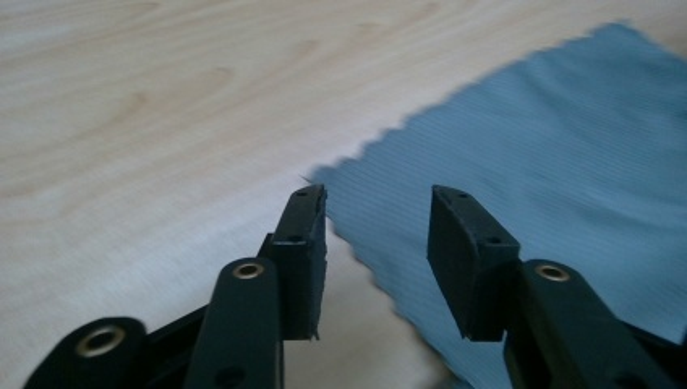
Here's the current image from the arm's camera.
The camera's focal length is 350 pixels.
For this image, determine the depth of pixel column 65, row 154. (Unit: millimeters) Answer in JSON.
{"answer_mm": 150}
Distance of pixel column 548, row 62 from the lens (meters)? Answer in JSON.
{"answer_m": 0.205}
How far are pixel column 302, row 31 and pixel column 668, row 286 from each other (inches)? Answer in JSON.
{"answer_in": 8.3}
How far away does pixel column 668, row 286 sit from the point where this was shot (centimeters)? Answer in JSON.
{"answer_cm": 14.4}
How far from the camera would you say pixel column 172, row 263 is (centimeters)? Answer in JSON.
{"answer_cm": 13.4}
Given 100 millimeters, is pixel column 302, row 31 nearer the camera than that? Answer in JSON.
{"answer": false}
